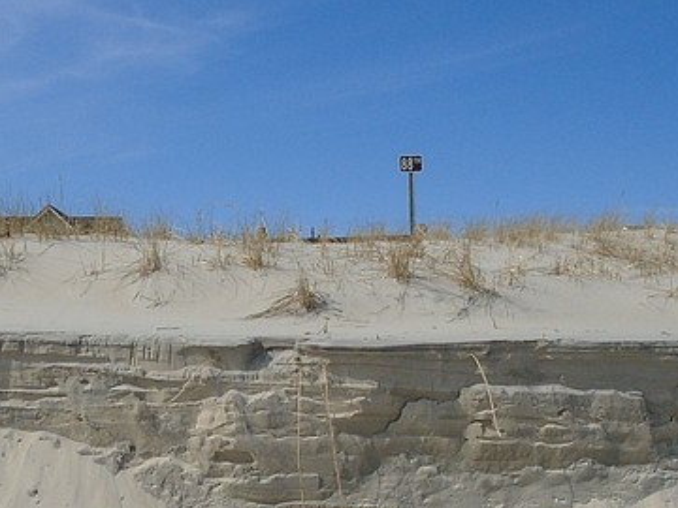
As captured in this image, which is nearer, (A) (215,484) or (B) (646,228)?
(A) (215,484)

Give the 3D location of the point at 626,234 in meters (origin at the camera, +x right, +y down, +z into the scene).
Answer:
(3.26, -0.21, 12.25)

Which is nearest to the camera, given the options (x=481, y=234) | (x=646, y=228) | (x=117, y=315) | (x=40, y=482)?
(x=40, y=482)

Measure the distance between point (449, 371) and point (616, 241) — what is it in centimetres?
521

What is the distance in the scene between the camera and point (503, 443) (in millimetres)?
6216

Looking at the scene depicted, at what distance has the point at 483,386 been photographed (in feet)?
20.8

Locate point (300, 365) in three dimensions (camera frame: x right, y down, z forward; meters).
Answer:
(-0.23, 0.67, 6.30)

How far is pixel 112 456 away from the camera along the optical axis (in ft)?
20.0

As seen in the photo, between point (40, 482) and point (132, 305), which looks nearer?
point (40, 482)

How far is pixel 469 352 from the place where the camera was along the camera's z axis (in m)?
6.42

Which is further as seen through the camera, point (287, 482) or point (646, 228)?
point (646, 228)

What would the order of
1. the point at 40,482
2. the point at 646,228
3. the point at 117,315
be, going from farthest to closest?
1. the point at 646,228
2. the point at 117,315
3. the point at 40,482

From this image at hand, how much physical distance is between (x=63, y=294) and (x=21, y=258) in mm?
672

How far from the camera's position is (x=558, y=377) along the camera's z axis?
21.4 feet

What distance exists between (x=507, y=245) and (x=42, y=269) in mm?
4348

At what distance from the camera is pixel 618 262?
970cm

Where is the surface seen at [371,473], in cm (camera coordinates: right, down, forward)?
(19, 128, 613)

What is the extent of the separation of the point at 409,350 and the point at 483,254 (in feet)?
11.8

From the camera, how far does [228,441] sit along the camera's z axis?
19.9ft

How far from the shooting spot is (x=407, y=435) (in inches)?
245

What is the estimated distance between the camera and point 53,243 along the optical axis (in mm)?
8981

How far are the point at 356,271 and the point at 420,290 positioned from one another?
0.59 meters

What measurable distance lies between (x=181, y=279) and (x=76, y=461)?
7.97 ft
